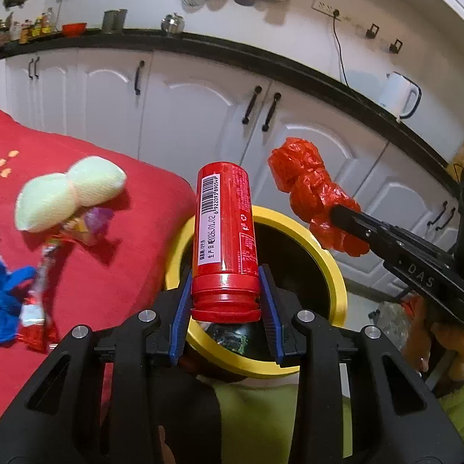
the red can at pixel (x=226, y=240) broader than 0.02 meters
Yes.
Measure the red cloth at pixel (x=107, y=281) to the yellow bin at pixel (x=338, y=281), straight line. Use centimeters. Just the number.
32.3
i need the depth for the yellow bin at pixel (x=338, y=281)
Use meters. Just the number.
0.319
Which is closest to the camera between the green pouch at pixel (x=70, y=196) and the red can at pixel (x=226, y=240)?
red can
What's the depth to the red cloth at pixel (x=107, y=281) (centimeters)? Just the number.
17.3
